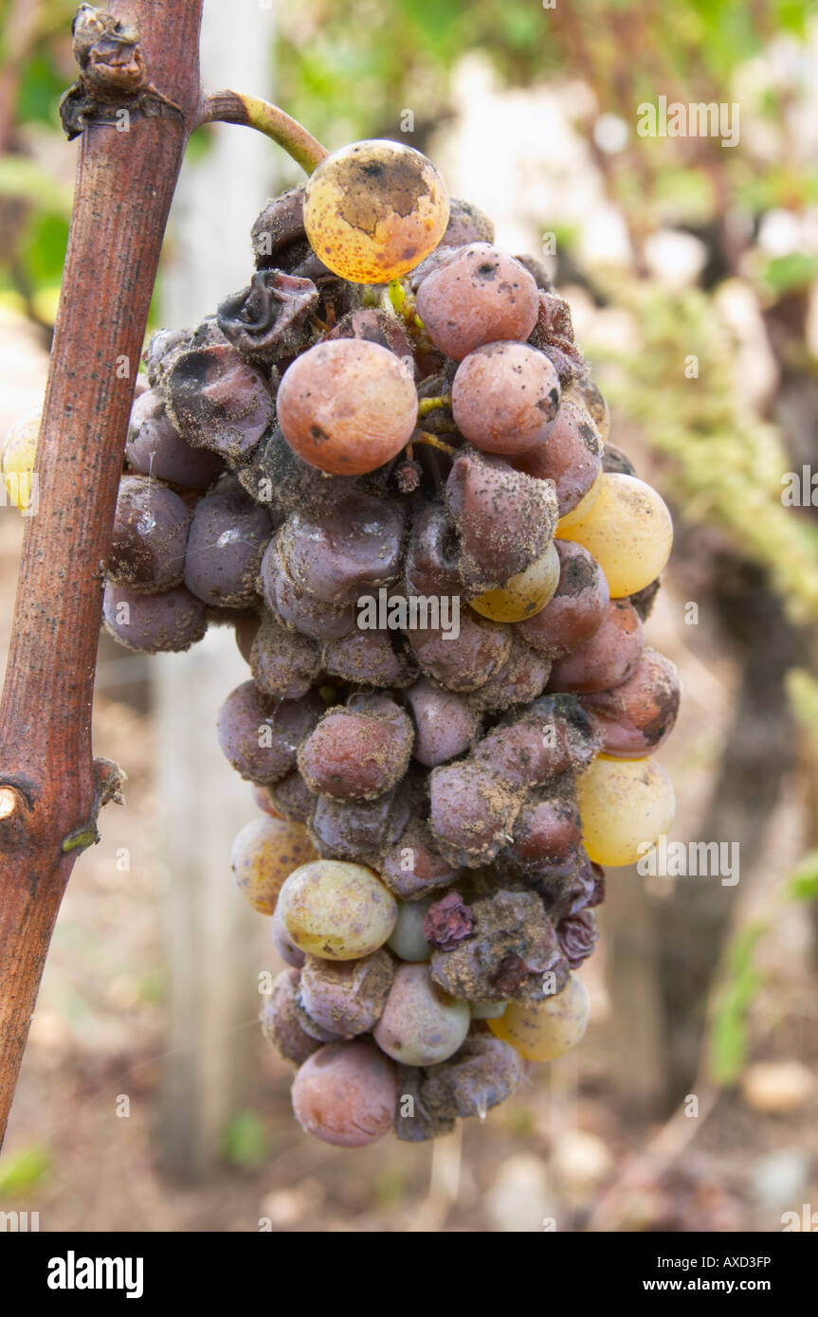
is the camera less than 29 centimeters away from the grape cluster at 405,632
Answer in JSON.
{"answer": true}
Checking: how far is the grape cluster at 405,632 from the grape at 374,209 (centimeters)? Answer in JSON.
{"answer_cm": 4.6}
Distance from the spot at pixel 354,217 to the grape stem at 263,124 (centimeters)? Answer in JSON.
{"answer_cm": 2.3}
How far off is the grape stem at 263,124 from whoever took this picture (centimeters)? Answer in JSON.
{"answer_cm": 17.0}
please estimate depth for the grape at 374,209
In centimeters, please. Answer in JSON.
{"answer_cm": 15.6}
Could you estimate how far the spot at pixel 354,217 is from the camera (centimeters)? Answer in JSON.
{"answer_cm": 15.6}
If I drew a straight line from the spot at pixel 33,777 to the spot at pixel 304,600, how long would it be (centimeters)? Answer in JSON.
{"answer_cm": 3.3}
